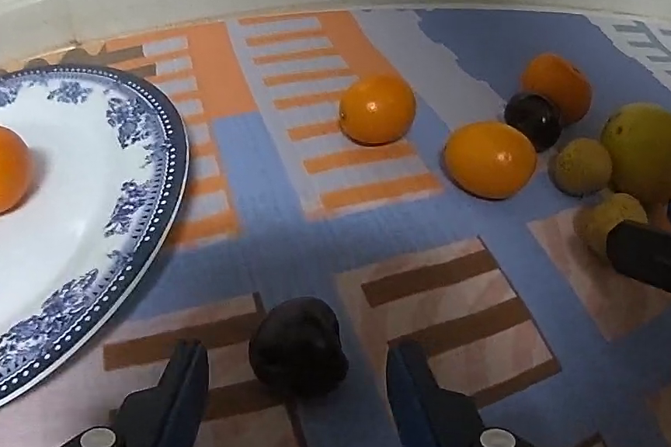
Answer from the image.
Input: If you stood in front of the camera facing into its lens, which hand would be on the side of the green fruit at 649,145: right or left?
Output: left
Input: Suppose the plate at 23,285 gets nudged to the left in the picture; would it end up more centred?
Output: no
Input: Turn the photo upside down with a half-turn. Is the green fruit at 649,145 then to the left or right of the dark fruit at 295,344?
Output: left
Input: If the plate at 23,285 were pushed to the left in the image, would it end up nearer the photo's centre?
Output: no
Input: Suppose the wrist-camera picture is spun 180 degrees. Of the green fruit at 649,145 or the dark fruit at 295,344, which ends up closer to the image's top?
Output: the dark fruit
